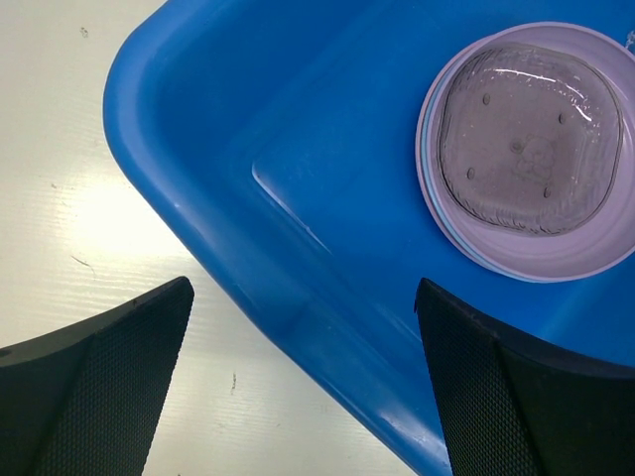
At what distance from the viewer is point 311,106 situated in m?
0.307

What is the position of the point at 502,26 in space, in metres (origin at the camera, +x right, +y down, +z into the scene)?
(0.159, -0.185, 0.331)

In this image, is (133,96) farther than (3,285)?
No

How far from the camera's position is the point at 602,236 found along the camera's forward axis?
30.7cm

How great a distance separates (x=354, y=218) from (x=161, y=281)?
0.514 feet

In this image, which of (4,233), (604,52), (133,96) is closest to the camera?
(133,96)

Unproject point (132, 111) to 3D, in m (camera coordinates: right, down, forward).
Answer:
(-0.075, -0.052, 0.156)

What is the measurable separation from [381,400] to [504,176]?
0.222 meters

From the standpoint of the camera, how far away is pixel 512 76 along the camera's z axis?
307 millimetres

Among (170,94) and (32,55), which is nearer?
(170,94)

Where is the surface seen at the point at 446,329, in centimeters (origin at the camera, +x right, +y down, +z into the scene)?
(3.7, 2.5, 11.1)

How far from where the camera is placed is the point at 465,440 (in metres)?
0.098

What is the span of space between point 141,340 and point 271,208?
0.659 ft

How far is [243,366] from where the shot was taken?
0.305 metres

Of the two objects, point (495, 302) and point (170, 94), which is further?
point (495, 302)

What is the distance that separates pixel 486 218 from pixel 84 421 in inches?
11.43

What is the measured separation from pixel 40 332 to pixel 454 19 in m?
0.409

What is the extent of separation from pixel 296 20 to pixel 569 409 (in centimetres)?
22.3

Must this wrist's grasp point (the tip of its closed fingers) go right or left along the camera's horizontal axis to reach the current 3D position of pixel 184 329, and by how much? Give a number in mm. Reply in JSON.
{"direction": "left", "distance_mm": 42}

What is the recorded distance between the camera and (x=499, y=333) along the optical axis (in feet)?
0.300

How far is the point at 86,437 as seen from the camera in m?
0.082

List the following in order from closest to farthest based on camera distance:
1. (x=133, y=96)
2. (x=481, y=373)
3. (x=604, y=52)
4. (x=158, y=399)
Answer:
(x=481, y=373) → (x=158, y=399) → (x=133, y=96) → (x=604, y=52)

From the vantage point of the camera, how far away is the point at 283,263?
17.3cm

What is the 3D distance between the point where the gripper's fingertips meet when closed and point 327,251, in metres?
0.161

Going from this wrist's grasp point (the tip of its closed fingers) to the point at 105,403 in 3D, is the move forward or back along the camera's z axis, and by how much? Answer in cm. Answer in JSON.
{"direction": "back", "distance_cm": 6.1}

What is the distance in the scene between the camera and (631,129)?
1.022ft

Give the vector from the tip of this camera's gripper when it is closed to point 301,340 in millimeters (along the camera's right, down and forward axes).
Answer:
(-1, 26, 18)
